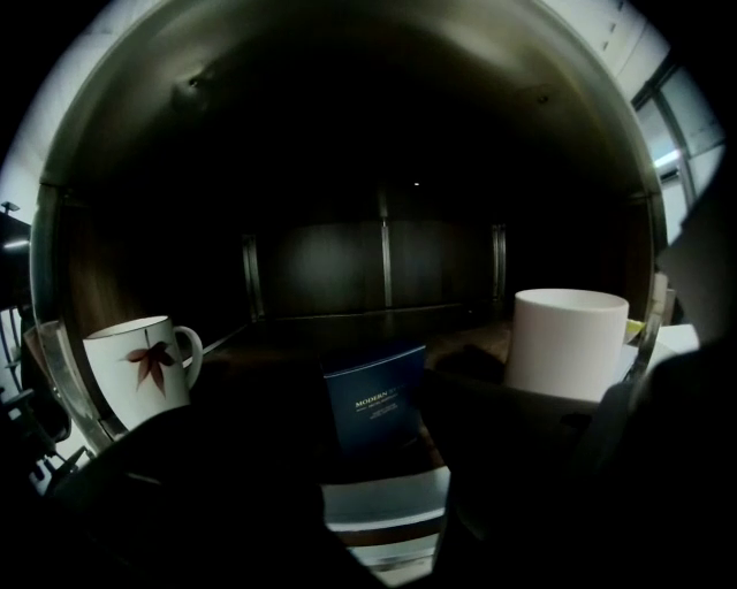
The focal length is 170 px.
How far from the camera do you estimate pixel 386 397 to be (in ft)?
0.293

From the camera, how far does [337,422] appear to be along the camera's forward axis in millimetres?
78

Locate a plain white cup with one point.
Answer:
(567,342)

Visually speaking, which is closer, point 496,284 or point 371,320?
point 371,320

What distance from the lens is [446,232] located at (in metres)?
0.438

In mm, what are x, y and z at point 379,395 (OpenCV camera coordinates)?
(4, 55, 86)

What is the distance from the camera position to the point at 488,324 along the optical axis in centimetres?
27.5

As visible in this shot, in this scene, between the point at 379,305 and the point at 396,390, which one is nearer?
the point at 396,390

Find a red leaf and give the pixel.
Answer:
[143, 371]

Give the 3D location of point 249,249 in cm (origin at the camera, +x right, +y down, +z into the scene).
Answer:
(-32.1, -11.8, 39.5)

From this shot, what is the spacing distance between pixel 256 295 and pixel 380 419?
0.457 metres

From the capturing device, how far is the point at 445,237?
44.0cm

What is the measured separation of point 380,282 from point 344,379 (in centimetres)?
37.9

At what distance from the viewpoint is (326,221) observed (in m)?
0.397

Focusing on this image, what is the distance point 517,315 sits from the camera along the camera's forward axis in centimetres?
9.4

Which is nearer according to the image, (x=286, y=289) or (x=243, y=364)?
(x=243, y=364)

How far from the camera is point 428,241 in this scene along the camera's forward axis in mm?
438

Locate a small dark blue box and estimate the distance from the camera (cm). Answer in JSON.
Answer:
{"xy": [373, 402], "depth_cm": 8.6}

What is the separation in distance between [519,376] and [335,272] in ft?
1.339

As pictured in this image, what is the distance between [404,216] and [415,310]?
0.766 feet
